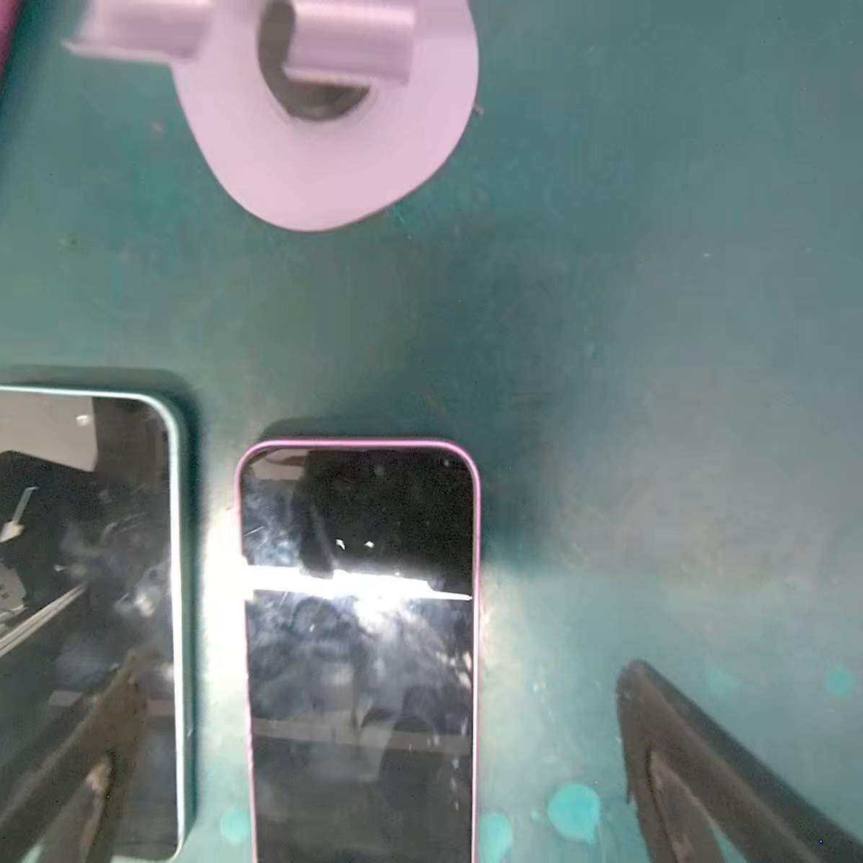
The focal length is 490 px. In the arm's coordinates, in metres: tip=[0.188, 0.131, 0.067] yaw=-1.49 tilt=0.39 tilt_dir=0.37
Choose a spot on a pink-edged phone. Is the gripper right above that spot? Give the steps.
Pink-edged phone: pixel (358, 635)
Going straight down, the gripper lands at: (394, 579)
Error right in the picture ≈ -0.012 m
Error up in the picture ≈ -0.018 m
Picture right, in the arm's axes = (cos(yaw), sin(yaw)) = (cos(-1.49), sin(-1.49)) = (0.081, -0.997)
Picture up, in the arm's axes = (-sin(yaw), cos(yaw)) = (0.997, 0.081)
Move = error right × picture right + error up × picture up = -0.012 × (0.081, -0.997) + (-0.018) × (0.997, 0.081) = (-0.019, 0.011) m
Goal = tip + move = (0.188, 0.131) + (-0.019, 0.011) = (0.169, 0.142) m
Distance to move = √((-0.019)² + 0.011²) = 0.022 m
Lined up (within 0.02 m)? 0.022 ≥ 0.02, so no
